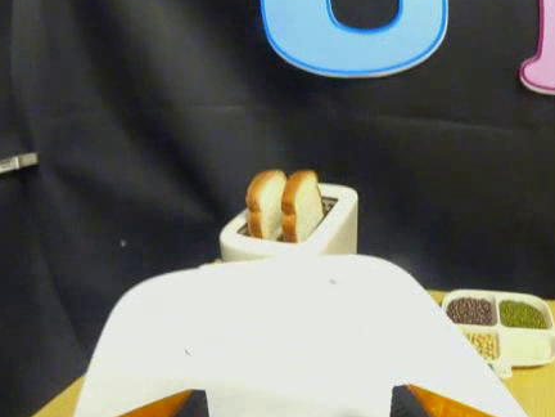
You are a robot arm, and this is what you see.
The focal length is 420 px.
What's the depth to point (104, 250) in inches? It's about 32.0 inches away.
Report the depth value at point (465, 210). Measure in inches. I'd estimate 22.8 inches.
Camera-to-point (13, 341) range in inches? 27.8 inches.
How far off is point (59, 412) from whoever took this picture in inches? Maybe 14.5 inches.
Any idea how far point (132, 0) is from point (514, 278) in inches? Best guess: 33.5 inches.
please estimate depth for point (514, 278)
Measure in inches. About 23.0 inches from the camera.
